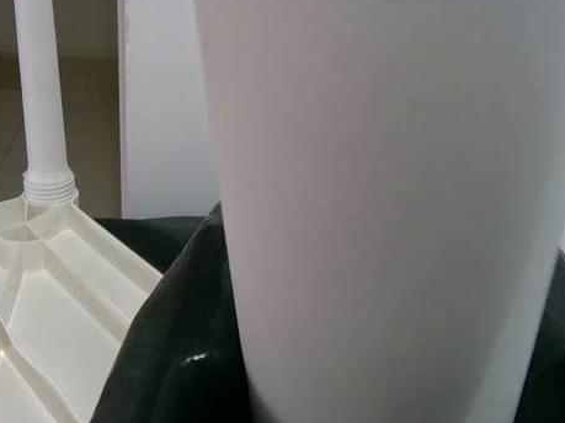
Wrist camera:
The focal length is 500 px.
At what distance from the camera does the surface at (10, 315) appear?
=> Roughly 15.6 in
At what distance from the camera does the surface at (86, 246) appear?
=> Roughly 18.5 in
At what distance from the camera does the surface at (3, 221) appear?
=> Roughly 17.7 in
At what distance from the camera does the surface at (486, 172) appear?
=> Roughly 2.0 in
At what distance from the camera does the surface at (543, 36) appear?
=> Roughly 1.7 in
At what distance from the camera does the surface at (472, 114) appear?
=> Roughly 1.9 in
